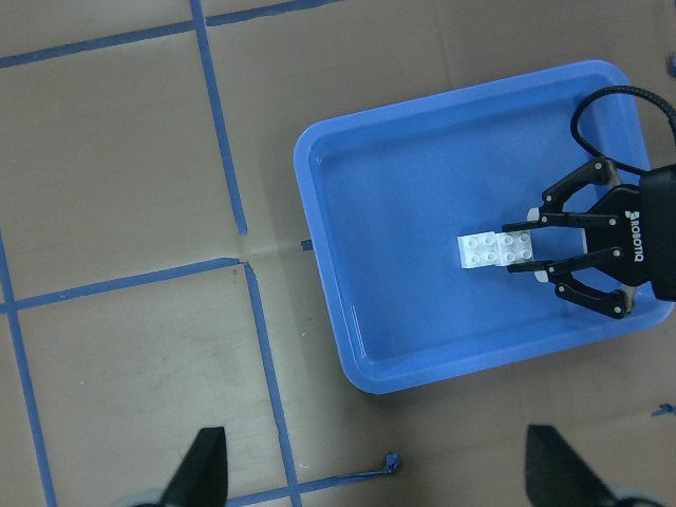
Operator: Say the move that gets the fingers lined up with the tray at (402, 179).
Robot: right by 0.050 m and up by 0.099 m
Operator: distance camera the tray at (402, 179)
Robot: 0.496 m
